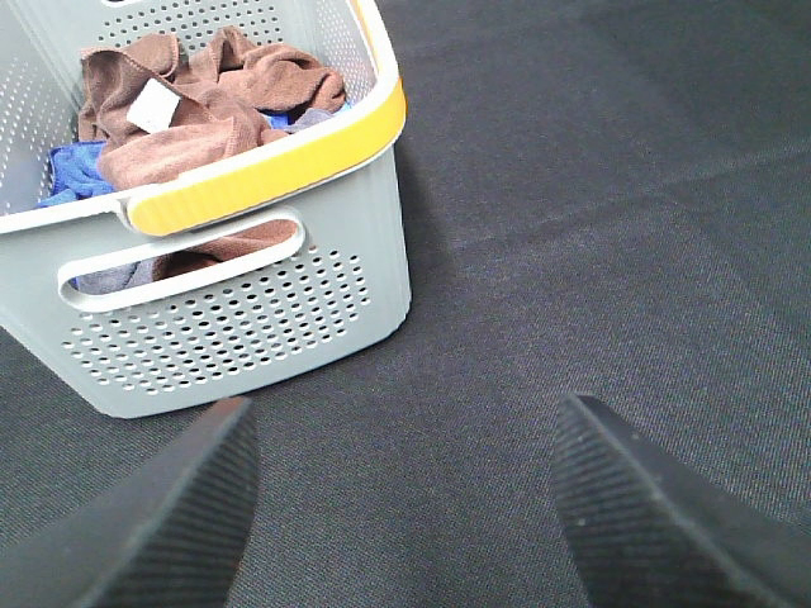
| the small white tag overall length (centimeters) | 3.5 |
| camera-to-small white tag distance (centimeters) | 44.1 |
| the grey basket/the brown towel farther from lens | brown towel |
